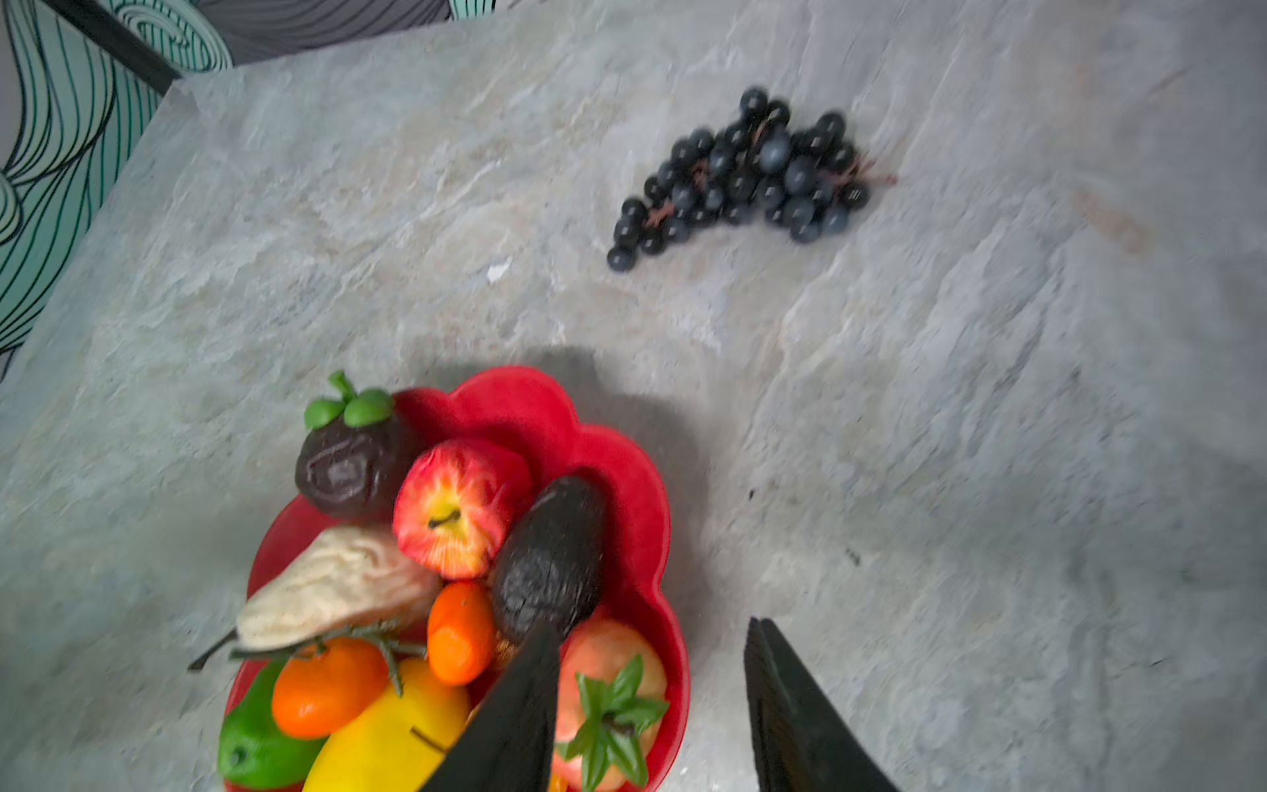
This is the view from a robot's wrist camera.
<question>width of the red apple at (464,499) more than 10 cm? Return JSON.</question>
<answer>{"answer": false}</answer>
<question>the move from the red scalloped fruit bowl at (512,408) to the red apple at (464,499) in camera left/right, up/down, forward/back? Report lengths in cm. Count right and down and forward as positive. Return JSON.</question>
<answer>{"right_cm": -1.0, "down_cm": 4.1, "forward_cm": -4.6}</answer>
